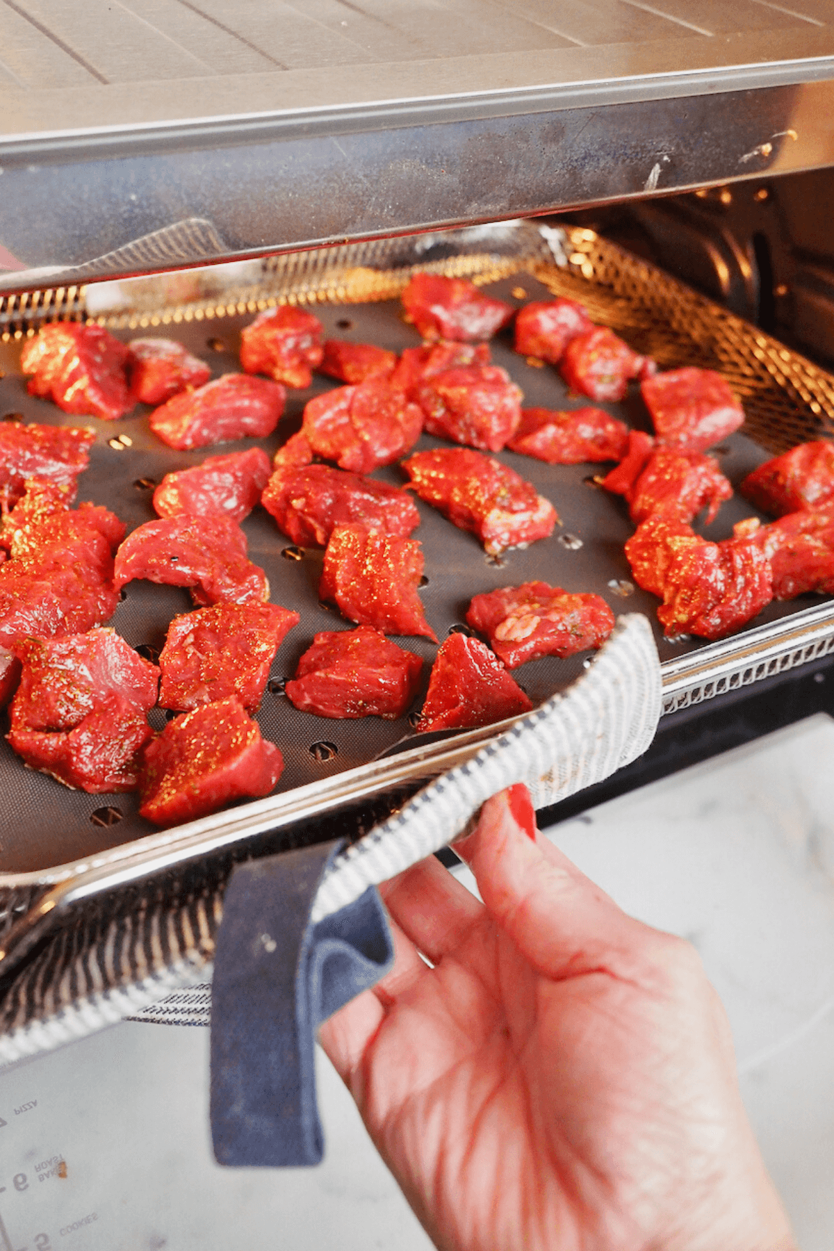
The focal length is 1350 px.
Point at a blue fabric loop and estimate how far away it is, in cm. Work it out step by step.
Position in the image: (283, 1003)
Opposite edges: (250, 1163), (317, 844)
Span in pixels = √((317 − 250)² + (1163 − 844)²) = 326 px
Real span ≈ 9.0 cm
Depth = focal length × real span ÷ span in pixels = 1350 × 9.0 ÷ 326 = 37.3 cm
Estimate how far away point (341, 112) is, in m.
0.42
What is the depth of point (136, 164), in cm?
40.5
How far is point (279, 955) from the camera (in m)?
0.37
